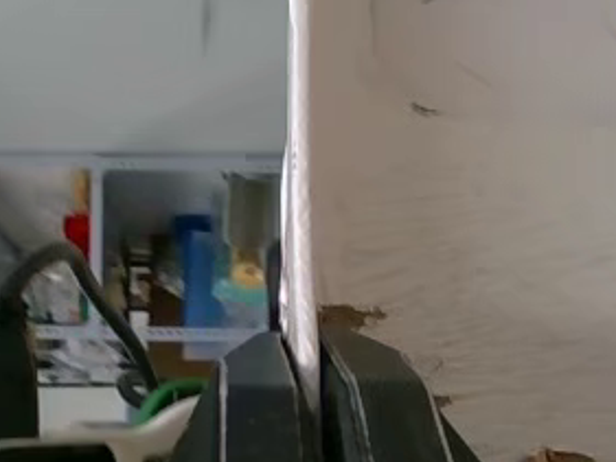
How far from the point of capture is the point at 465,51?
0.157 metres

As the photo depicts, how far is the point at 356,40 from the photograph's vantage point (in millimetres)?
152

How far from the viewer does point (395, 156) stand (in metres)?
0.144

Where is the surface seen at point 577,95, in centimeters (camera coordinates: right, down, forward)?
(4.6, -2.3, 15.8)

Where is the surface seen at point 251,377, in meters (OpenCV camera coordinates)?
(-0.005, 0.014, 0.080)

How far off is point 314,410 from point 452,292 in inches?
2.36

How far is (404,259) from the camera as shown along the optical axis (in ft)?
0.444

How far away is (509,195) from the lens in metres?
0.146

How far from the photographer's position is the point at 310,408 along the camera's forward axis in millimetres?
78

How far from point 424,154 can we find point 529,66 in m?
0.028

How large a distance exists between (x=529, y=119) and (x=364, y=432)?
9.5cm

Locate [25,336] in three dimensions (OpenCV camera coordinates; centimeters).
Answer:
(-7.0, 2.6, 20.5)

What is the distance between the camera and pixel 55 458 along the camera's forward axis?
18.2 cm

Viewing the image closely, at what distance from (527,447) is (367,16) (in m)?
0.077

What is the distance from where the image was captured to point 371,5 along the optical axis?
0.512 ft

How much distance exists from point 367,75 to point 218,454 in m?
0.092

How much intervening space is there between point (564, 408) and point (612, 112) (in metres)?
0.055

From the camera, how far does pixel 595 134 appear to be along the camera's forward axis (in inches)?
6.11
